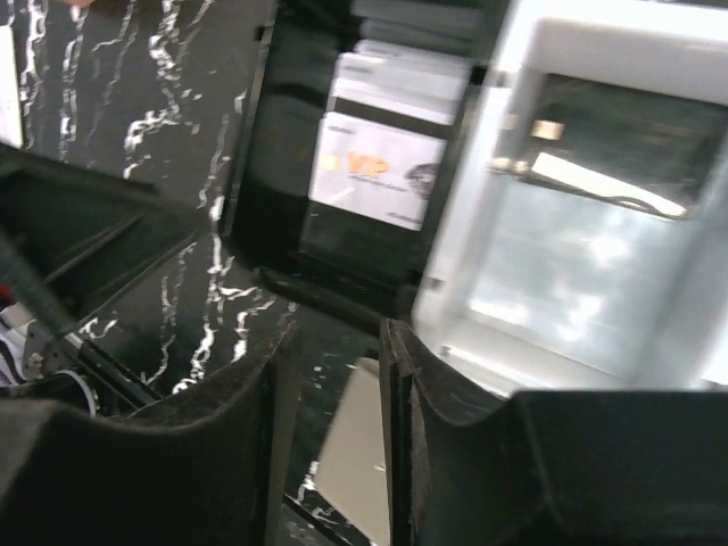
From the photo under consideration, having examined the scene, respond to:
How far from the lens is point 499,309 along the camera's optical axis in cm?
26.7

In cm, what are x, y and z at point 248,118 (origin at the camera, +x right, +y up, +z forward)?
(-6.1, 8.3, 23.4)

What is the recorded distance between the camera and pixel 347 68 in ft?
0.935

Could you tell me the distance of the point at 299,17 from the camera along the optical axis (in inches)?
9.28

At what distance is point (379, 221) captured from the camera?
29.1 centimetres

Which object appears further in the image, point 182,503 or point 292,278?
point 292,278

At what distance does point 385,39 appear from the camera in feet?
0.895

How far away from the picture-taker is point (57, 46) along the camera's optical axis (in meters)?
0.395

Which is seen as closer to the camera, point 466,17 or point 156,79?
point 466,17

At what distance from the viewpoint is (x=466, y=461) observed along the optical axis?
43mm

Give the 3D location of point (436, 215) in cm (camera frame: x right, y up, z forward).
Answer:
(3.2, 2.8, 20.1)

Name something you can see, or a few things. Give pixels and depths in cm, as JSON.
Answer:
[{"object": "white tray", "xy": [449, 273], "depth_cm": 19.8}, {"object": "shiny pale-blue panel", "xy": [569, 262], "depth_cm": 24.8}]

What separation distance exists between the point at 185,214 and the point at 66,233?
1.97 inches

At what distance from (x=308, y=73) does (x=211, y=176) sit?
12.6 centimetres

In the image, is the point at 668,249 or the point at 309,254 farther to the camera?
the point at 309,254

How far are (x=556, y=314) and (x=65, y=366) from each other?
460mm

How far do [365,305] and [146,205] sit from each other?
0.380ft

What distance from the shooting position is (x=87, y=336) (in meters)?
0.435
